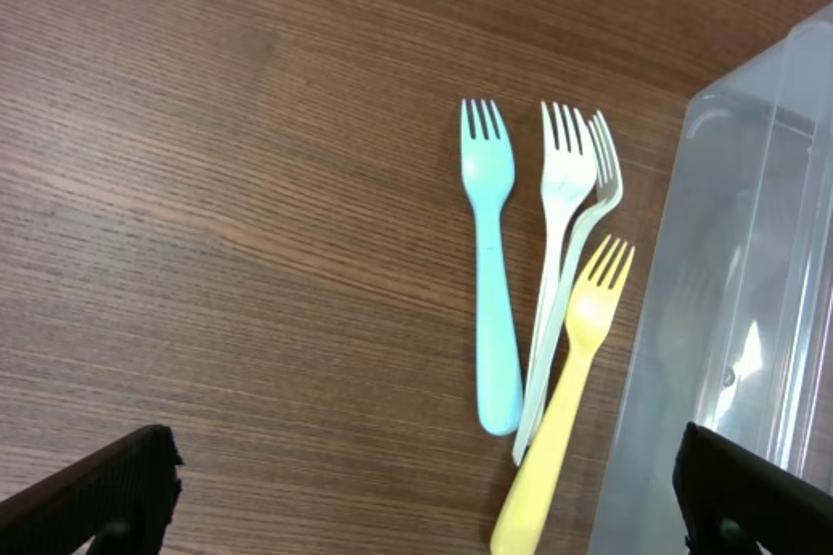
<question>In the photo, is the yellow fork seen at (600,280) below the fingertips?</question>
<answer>No</answer>
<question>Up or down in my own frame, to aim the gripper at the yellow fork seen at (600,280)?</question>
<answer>Down</answer>
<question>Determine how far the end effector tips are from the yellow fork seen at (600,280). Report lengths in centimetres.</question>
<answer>18.5 centimetres</answer>
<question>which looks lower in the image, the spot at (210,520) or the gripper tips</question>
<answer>The spot at (210,520)</answer>
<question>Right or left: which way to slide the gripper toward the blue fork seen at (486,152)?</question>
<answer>Right</answer>
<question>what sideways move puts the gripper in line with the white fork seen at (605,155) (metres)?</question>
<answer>Right 0.085 metres</answer>
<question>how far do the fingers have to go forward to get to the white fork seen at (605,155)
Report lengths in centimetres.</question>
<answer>17.8 centimetres</answer>
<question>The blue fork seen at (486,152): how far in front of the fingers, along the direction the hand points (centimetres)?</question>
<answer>17.1 centimetres</answer>
